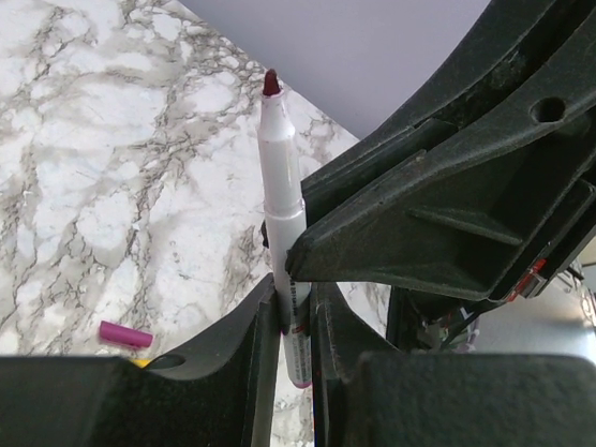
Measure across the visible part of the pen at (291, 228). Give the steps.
Real span ≈ 1.0 cm
Edges: (266, 230), (306, 227)
Span in pixels = √((306 - 266)² + (230 - 227)²) = 40 px
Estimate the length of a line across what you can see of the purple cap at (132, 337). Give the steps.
Real span ≈ 4.0 cm
Edges: (100, 329), (150, 343)
Span in pixels = √((150 - 100)² + (343 - 329)²) = 52 px
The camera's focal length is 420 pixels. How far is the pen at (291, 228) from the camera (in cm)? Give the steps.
Distance = focal length · real span / span in pixels = 420 · 1.0 / 40 = 10.5 cm
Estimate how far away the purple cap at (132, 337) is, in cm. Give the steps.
Distance = focal length · real span / span in pixels = 420 · 4.0 / 52 = 32.3 cm
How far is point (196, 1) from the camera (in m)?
0.638
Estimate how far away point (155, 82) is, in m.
0.505
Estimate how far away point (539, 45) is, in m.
0.131
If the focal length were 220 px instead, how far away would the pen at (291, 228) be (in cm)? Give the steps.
Distance = focal length · real span / span in pixels = 220 · 1.0 / 40 = 5.5 cm
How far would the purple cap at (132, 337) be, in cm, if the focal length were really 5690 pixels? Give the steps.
Distance = focal length · real span / span in pixels = 5690 · 4.0 / 52 = 437.7 cm
